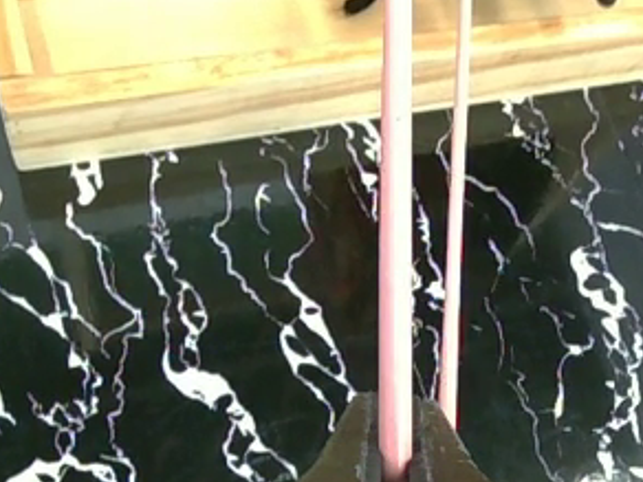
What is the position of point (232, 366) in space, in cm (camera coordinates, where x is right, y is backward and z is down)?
(-4.0, -40.2, 5.9)

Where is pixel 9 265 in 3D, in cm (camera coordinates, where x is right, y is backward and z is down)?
(-14.0, -40.4, 1.2)

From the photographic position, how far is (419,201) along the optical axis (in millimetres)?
458

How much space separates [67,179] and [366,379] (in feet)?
0.56

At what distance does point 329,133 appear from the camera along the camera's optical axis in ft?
1.53

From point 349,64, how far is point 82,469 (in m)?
0.23

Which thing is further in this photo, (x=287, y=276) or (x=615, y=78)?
(x=615, y=78)

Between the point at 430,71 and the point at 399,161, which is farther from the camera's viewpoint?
the point at 430,71

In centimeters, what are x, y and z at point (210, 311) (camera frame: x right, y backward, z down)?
(-5.1, -41.1, 3.4)

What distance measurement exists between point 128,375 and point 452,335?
0.15 metres

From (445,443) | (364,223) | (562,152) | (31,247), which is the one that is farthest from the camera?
(562,152)

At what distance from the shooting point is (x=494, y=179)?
474mm

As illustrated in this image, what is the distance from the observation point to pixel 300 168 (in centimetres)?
45.4

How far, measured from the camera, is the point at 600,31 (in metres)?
0.47

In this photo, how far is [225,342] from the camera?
0.41 m

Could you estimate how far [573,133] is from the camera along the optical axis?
0.50m

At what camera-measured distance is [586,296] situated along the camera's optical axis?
45.2 centimetres

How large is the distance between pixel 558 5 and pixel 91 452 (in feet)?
1.24

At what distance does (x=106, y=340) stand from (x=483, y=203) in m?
0.21

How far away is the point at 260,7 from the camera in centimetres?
48.9

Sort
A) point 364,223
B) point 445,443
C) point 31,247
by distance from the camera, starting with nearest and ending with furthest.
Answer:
point 445,443 < point 31,247 < point 364,223

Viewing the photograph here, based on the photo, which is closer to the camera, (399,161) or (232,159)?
(399,161)

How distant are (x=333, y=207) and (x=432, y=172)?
0.06 metres
